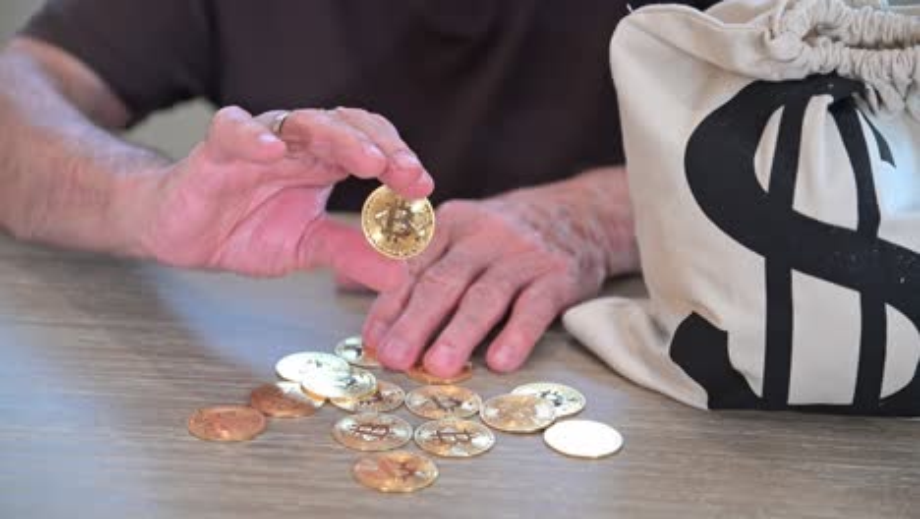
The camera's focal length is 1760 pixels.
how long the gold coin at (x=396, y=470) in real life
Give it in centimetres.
Measured end to end, the gold coin at (x=396, y=470) is approximately 4 cm.

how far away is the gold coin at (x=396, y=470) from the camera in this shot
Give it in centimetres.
The gold coin at (x=396, y=470) is at a depth of 81 cm.

